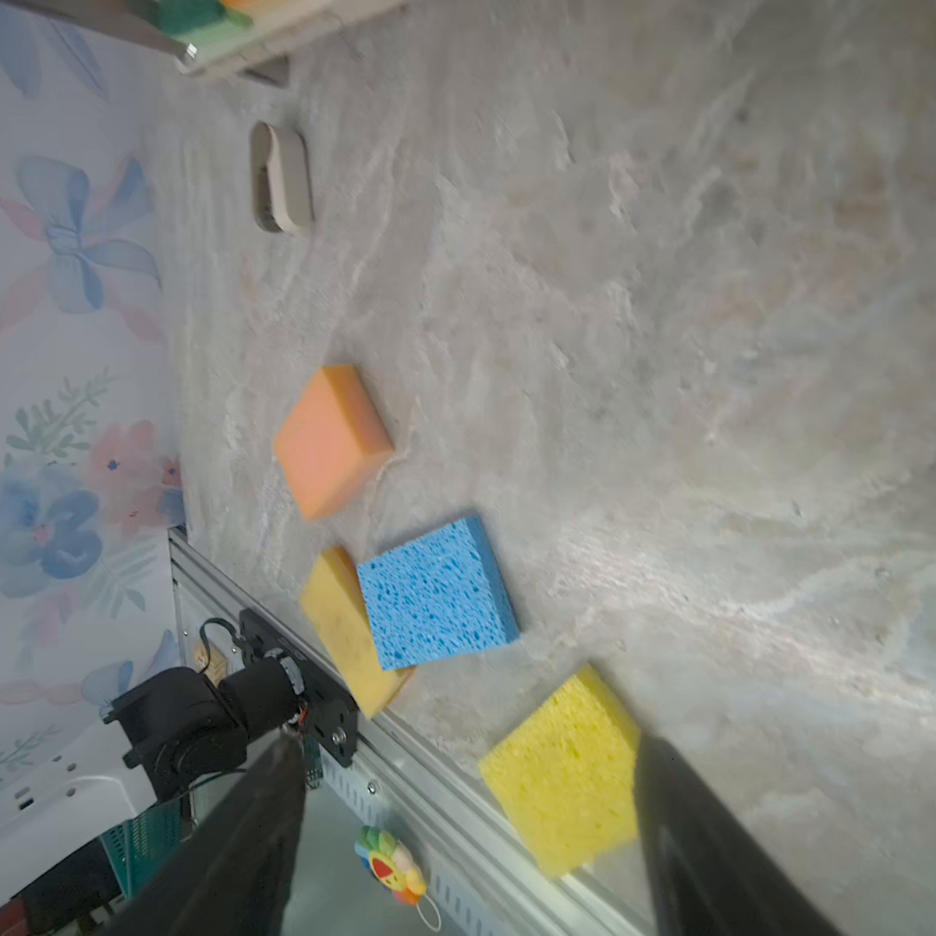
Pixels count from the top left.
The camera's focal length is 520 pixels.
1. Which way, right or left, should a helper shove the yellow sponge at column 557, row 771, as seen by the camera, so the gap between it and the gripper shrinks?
left
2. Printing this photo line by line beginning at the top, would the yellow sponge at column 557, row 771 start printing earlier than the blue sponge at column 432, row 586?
no
